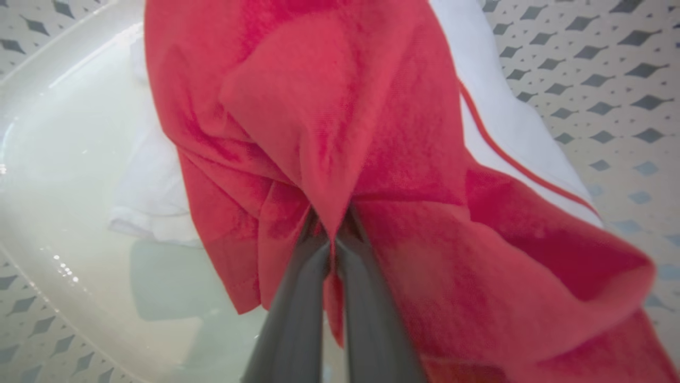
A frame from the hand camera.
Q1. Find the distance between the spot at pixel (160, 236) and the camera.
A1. Roughly 14 centimetres.

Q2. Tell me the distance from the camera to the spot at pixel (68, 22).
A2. Roughly 11 centimetres.

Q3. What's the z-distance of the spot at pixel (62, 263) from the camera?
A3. Roughly 13 centimetres.

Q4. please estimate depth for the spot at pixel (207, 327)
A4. Roughly 15 centimetres.

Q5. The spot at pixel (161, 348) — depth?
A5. Roughly 14 centimetres.

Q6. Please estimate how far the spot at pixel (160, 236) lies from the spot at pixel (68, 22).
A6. Roughly 11 centimetres.

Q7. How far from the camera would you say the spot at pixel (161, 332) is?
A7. Roughly 14 centimetres.

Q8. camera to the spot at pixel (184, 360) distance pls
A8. Roughly 14 centimetres.

